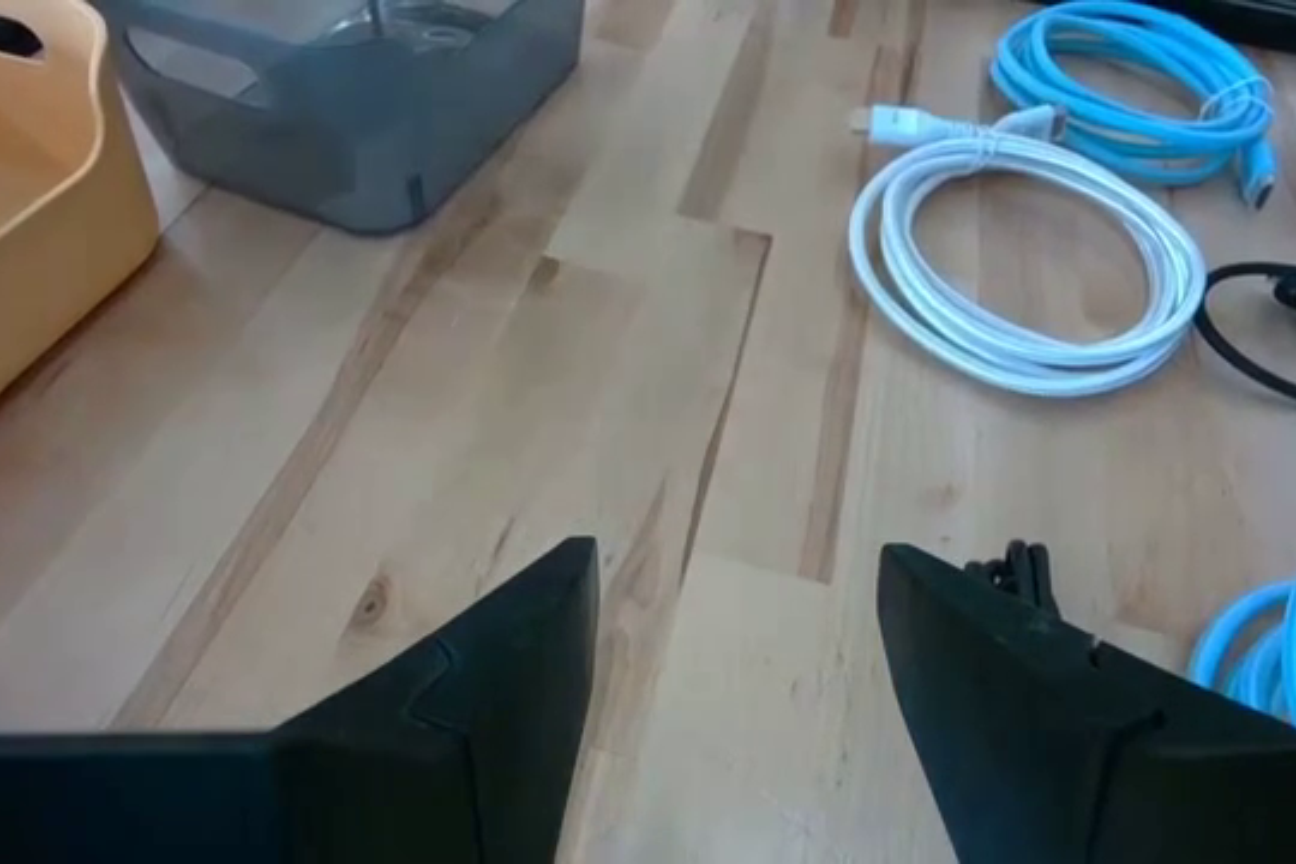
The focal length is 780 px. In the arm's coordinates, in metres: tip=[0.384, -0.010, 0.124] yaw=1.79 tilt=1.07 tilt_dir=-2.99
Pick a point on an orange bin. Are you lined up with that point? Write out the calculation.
Orange bin: pixel (30, 111)
Where the gripper would land if lowered straight down: (657, 813)
Error right in the picture ≈ -0.243 m
Error up in the picture ≈ 0.222 m
Picture right, in the arm's axes = (cos(yaw), sin(yaw)) = (cos(1.79), sin(1.79)) = (-0.217, 0.976)
Picture up, in the arm's axes = (-sin(yaw), cos(yaw)) = (-0.976, -0.217)
Move = error right * picture right + error up * picture up = -0.243 * (-0.217, 0.976) + 0.222 * (-0.976, -0.217) = (-0.164, -0.285) m
Goal = tip + move = (0.384, -0.010) + (-0.164, -0.285) = (0.220, -0.295) m
Distance to move = sqrt((-0.164)^2 + (-0.285)^2) = 0.329 m
Lined up (within 0.02 m)? 0.329 >= 0.02, so no
